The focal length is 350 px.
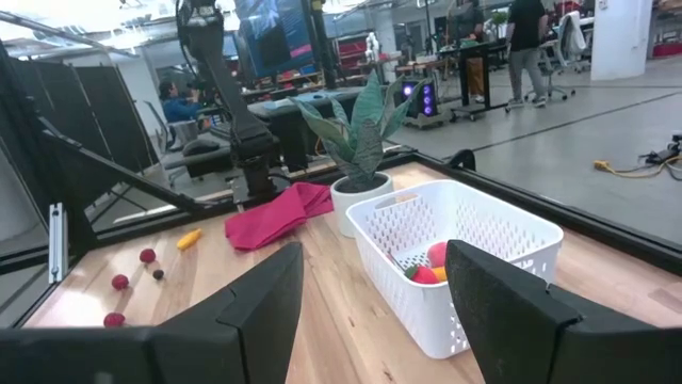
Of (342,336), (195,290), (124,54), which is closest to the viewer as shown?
(342,336)

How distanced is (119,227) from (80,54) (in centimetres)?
489.6

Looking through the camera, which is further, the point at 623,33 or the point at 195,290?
the point at 623,33

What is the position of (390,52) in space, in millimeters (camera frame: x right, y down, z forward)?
(730, -2124, 5196)

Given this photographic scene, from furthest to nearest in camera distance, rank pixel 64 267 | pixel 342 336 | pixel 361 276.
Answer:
pixel 64 267
pixel 361 276
pixel 342 336

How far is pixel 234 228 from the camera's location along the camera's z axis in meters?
0.620

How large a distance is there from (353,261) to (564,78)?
6629 mm

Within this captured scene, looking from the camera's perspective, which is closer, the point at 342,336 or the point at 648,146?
the point at 342,336

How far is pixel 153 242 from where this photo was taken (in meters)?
0.668

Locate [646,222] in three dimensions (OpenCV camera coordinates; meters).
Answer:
(1.702, 0.159, 1.913)

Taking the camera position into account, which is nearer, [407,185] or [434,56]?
[407,185]

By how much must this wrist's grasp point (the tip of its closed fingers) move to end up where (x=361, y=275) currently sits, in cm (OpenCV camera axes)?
(1.4, 8.5, 32.9)

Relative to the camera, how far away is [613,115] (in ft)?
12.547

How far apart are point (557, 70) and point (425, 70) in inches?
81.52

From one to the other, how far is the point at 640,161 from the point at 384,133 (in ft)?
10.153

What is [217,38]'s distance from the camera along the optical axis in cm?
68.4

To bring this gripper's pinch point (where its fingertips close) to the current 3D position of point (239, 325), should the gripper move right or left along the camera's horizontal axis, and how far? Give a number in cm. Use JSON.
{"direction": "left", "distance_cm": 2.8}

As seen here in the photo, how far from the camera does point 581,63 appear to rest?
559.6 centimetres

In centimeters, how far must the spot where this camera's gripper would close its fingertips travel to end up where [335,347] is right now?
26.3

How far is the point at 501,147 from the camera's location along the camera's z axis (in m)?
3.517

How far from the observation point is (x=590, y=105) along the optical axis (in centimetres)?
435.4

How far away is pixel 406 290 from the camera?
290mm

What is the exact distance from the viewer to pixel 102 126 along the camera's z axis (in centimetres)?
435.4

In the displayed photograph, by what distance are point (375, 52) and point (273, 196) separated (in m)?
4.850

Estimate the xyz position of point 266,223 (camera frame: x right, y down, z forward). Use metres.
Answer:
(-0.131, 0.052, 0.606)

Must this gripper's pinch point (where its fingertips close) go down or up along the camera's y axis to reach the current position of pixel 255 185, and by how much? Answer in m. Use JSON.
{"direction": "up", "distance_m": 0.037}

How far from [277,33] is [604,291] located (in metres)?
1.143
